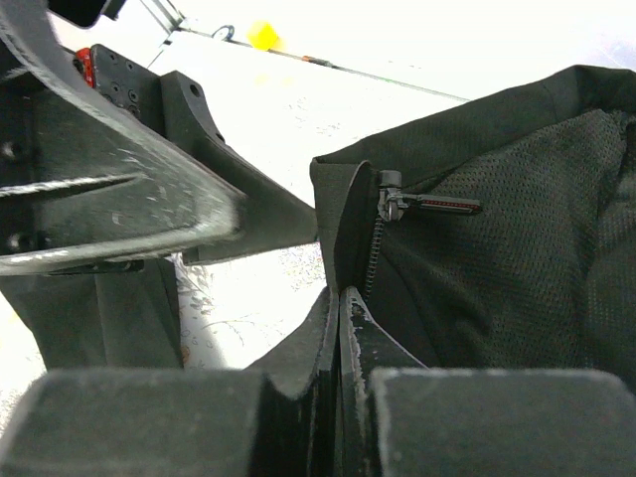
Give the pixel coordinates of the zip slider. (389, 204)
